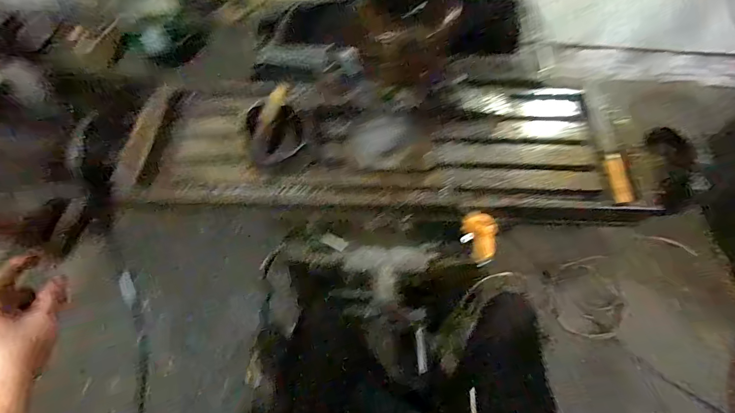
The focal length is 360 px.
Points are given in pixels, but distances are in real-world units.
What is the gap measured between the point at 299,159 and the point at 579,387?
1.843 ft

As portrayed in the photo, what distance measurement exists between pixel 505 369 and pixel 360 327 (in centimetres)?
25.7

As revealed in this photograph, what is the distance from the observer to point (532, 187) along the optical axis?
0.57 meters

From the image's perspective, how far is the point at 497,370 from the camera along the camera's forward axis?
2.050ft

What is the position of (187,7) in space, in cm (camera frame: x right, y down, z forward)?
(-64.9, -72.0, 131.1)

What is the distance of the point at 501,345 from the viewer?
633mm

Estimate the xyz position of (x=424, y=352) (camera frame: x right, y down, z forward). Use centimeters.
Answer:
(10.2, 26.3, 65.1)

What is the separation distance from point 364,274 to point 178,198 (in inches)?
13.04

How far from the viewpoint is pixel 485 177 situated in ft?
1.91

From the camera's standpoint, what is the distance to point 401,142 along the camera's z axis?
1.892ft

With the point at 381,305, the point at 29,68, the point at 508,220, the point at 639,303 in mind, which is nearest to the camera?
the point at 639,303

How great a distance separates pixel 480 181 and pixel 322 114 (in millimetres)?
270

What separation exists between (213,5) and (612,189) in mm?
1449

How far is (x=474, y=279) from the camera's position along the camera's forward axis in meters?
0.67

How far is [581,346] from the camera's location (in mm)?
569

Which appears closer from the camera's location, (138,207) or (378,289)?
(138,207)

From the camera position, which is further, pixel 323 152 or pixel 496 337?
pixel 496 337

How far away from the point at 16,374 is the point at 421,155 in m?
0.52

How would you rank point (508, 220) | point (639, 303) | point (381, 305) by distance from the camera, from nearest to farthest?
point (639, 303)
point (508, 220)
point (381, 305)

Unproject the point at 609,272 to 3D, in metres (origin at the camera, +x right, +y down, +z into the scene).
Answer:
(0.352, 0.096, 0.529)

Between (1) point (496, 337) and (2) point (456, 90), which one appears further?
(1) point (496, 337)

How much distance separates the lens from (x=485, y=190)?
58.4 cm

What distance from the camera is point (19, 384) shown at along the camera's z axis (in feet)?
0.98
